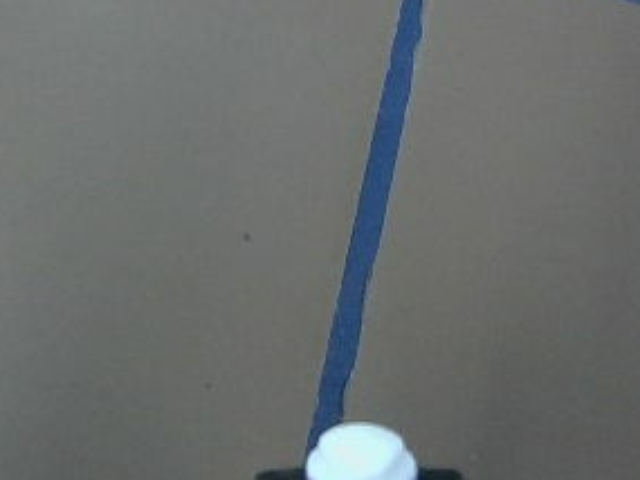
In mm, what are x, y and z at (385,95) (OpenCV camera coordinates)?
(23, -51, 364)

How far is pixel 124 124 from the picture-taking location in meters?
0.347

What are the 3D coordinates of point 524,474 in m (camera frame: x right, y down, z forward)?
(0.065, 0.075, 0.343)

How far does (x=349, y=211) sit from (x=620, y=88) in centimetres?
11.2

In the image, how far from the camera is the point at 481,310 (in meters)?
0.353

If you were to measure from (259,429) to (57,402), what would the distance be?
63 millimetres

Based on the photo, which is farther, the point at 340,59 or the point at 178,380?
the point at 340,59

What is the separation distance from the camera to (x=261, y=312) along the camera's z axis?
34.0 cm

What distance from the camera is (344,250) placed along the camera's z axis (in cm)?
34.9

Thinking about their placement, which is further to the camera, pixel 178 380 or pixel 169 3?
pixel 169 3

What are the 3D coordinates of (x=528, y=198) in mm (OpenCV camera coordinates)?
(72, -15, 364)

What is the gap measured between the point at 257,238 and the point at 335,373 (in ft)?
0.166

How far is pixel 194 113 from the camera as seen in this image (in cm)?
35.1

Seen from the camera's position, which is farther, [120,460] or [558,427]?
[558,427]

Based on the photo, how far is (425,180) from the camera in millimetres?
360

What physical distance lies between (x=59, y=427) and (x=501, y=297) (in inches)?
5.90

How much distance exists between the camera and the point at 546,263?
1.181ft

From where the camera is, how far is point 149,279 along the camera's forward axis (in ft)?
1.105

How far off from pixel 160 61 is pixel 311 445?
0.452ft

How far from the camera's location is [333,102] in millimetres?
360

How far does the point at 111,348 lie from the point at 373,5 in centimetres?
15.2
